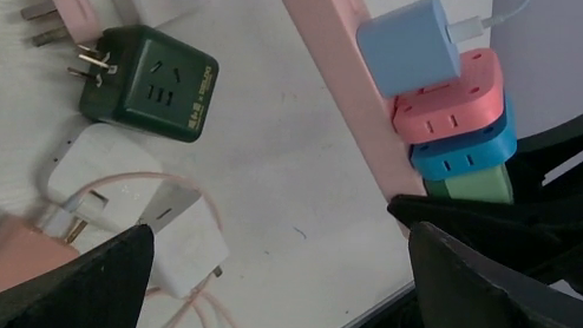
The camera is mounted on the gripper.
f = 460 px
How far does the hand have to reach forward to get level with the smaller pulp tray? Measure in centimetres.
no smaller pulp tray in this image
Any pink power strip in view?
yes
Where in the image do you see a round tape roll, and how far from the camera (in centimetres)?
not found
